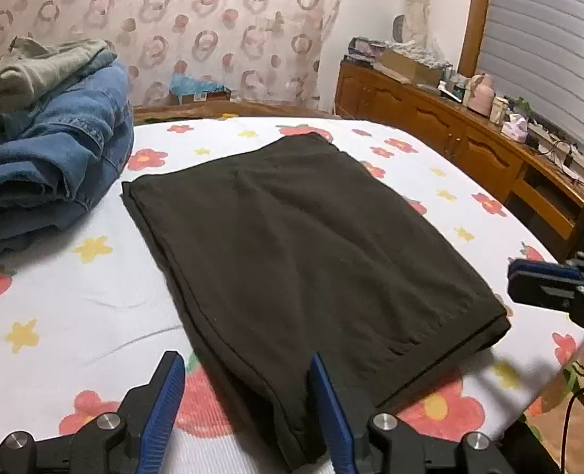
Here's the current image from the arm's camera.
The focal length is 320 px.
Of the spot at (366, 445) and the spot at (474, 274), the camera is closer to the spot at (366, 445).
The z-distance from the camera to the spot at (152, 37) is 1.507m.
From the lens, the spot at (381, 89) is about 1.759m away.
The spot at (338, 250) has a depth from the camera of 0.206m.
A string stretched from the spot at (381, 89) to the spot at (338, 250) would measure 1.868m.
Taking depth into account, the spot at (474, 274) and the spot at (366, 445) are 0.174m apart.
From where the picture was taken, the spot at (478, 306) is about 0.175m away.
